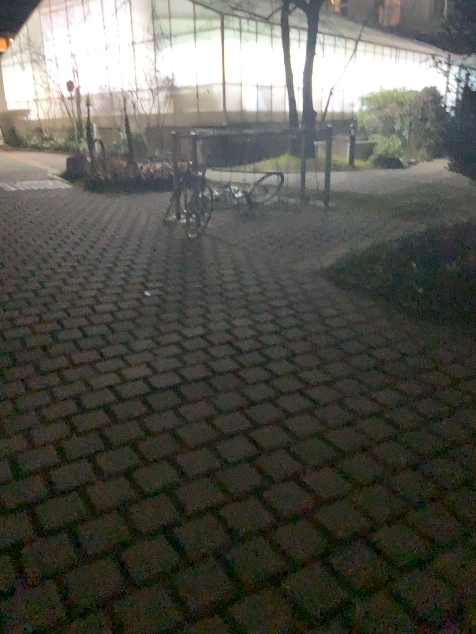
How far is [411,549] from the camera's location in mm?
1888

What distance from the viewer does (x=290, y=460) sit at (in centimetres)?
238

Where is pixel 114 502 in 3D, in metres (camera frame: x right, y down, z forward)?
(-0.49, 0.76, 2.10)

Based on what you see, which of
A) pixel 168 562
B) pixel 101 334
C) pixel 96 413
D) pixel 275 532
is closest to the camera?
pixel 168 562

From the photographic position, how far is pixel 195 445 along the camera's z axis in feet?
8.16

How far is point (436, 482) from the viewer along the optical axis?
225 centimetres

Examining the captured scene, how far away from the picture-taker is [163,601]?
1671mm

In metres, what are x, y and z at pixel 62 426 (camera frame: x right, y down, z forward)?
(-0.87, 0.58, 2.64)

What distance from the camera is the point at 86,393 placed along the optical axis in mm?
2951

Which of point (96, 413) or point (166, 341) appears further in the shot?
point (166, 341)

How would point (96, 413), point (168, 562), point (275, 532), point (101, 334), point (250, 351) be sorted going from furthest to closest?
1. point (101, 334)
2. point (250, 351)
3. point (96, 413)
4. point (275, 532)
5. point (168, 562)

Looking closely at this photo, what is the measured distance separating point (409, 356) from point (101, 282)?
2.78 metres

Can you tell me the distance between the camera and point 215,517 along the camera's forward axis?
80.0 inches

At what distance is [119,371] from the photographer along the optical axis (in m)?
3.21

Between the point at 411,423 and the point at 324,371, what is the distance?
0.69 metres

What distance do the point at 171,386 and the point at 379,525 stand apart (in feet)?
4.69

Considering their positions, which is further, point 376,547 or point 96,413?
point 96,413

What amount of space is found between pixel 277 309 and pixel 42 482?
2436mm

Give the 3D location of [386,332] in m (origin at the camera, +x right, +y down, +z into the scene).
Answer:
(1.08, 0.16, 3.83)

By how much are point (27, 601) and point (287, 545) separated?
874 millimetres

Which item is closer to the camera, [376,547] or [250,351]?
[376,547]

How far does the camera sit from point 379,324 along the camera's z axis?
395 centimetres

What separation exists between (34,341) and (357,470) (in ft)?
7.75
